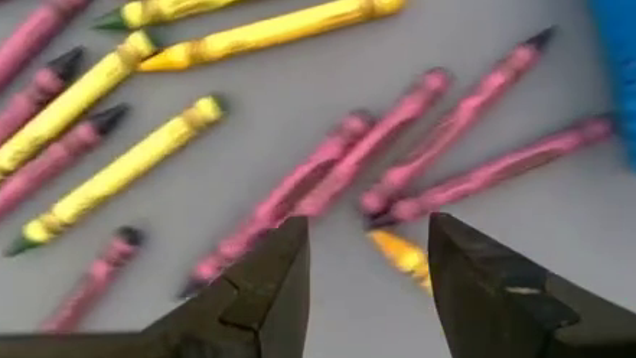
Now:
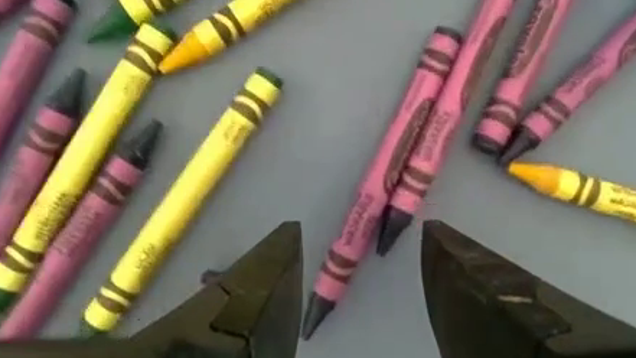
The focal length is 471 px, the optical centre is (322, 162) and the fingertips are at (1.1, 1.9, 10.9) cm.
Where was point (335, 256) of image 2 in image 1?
[219, 251]
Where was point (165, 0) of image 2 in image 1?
[159, 17]
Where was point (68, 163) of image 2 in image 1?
[49, 114]
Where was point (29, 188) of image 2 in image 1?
[14, 123]
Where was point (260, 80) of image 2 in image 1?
[211, 101]
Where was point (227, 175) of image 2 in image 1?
[162, 163]
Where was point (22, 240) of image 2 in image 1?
out of view
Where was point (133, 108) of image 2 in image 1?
[109, 90]
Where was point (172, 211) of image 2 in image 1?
[113, 176]
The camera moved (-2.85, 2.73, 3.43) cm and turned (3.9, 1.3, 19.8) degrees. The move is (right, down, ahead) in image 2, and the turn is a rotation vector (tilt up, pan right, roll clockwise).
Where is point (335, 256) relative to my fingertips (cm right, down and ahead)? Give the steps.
In image 1: (219, 251)
Lens distortion: small
Without the rotation = (219, 251) rotated by (-3.9, -1.3, -19.8) degrees = (249, 317)
Disparity in x = 249 - 335 = -86 px
Pixels from centre = 249 - 322 = -73 px
Depth = (focal length * move right - pixels from centre * move ahead) / disparity = (471 * (-2.85) - (-73) * 3.43) / (-86) = (-1342.35 - (-250.39)) / (-86) = -1091.96 / (-86) = 12.7 cm
Right of the camera = (x - centre x) * depth / focal length = (335 - 322) * 12.7 / 471 = 0.4 cm
Down from the camera = (y - centre y) * depth / focal length = (256 - 162) * 12.7 / 471 = 2.5 cm
Offset = (right, down, depth) - fingertips = (0.4, 2.5, 12.7) - (1.1, 1.9, 10.9) = (-0.7, 0.6, 1.8) cm
Between the fingers? maybe
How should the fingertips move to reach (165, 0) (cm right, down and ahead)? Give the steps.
In image 1: (159, 17)
Lens distortion: small
Without the rotation = (159, 17) rotated by (-3.9, -1.3, -19.8) degrees = (116, 114)
Disparity in y = 114 - 0 = 114 px
Pixels from centre = 114 - 162 = -48 px
Depth = (focal length * move down - pixels from centre * move ahead) / disparity = (471 * 2.73 - (-48) * 3.43) / 114 = (1285.83 - (-164.64)) / 114 = 1450.47 / 114 = 12.7 cm
Right of the camera = (x - centre x) * depth / focal length = (165 - 322) * 12.7 / 471 = -4.2 cm
Down from the camera = (y - centre y) * depth / focal length = (0 - 162) * 12.7 / 471 = -4.4 cm
Offset = (right, down, depth) - fingertips = (-4.2, -4.4, 12.7) - (1.1, 1.9, 10.9) = (-5.3, -6.3, 1.8) cm
Between the fingers? no
